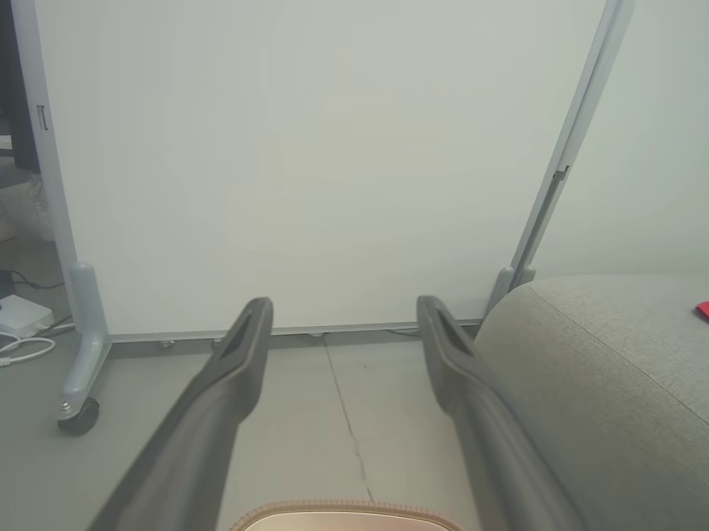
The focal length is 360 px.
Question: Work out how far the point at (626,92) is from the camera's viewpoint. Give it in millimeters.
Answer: 795

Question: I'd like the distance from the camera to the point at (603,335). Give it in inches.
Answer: 19.1

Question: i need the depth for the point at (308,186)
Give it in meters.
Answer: 0.693

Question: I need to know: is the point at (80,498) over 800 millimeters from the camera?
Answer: No

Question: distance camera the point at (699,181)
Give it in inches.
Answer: 38.8

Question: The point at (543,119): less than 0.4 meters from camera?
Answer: No

